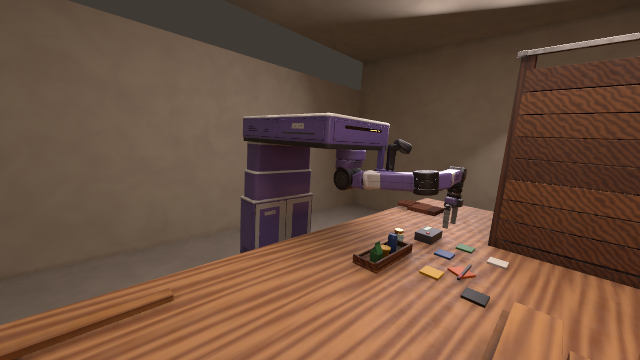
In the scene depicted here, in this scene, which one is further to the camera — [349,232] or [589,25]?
[589,25]

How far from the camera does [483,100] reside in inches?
146.93

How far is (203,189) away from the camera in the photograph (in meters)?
3.19

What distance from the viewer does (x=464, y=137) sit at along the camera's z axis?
394.6 centimetres

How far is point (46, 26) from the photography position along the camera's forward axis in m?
2.07

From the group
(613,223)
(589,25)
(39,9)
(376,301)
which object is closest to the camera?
(376,301)

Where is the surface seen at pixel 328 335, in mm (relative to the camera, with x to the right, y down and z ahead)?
(24, 446, 709)

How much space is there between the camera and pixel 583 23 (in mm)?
2967

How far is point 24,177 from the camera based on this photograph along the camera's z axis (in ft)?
6.93

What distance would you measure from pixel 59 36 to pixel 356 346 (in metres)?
3.23

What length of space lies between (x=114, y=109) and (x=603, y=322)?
3.61m

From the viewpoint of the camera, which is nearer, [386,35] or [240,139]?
[240,139]

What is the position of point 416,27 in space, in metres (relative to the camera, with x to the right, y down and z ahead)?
(1.363, -2.154, 3.492)

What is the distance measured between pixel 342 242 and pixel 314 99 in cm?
339.0

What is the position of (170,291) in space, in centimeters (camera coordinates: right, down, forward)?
(-49.9, 37.2, 82.5)

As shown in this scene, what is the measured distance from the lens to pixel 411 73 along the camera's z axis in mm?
4477

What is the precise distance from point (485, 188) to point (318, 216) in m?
2.69

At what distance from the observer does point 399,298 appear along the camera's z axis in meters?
0.90

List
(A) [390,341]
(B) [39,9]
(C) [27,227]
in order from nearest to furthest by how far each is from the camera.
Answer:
1. (A) [390,341]
2. (B) [39,9]
3. (C) [27,227]

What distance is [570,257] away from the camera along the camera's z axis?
1.24m

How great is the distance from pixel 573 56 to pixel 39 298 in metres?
5.95

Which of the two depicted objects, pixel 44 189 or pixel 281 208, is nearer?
pixel 281 208

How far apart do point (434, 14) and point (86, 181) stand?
432.1 centimetres
